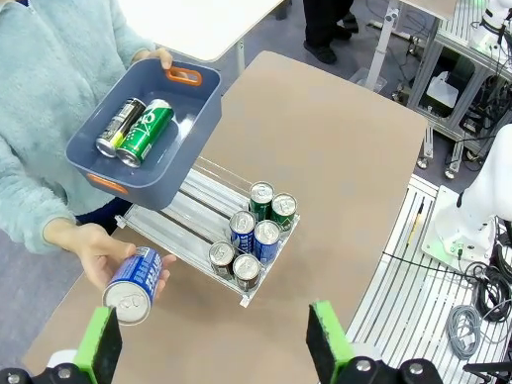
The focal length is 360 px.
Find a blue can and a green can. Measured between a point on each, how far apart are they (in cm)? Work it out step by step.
Blue can: at (266, 231), depth: about 68.6 cm
Green can: at (284, 204), depth: about 71.3 cm
Gap in the image plane: about 6.5 cm
Depth gap = 71.3 - 68.6 = 2.7 cm
Distance = sqrt(gap in the image plane^2 + depth gap^2) = sqrt(6.5^2 + 2.7^2) = 7.0 cm
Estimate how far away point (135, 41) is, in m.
0.780
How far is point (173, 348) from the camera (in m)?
0.730
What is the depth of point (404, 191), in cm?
85.6
